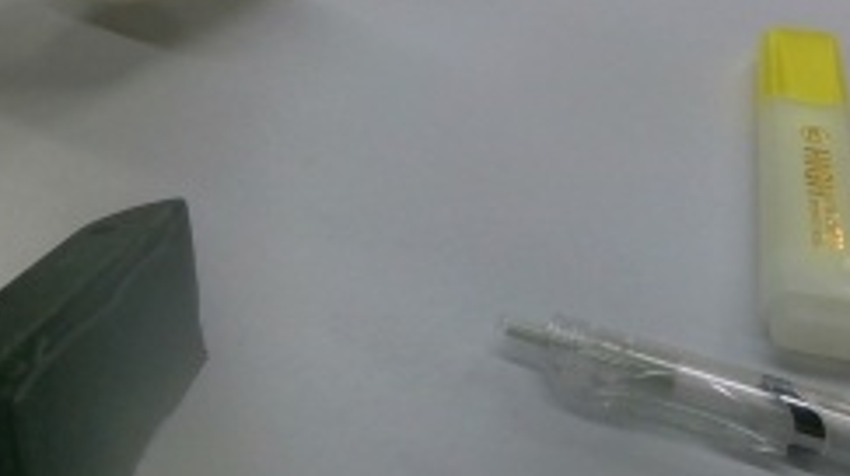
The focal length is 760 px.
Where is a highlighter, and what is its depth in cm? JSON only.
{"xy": [823, 309], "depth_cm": 15.7}
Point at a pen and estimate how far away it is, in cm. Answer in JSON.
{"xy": [617, 376], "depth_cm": 15.2}
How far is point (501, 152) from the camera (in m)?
0.21
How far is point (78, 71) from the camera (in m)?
0.25
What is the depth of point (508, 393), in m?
0.16
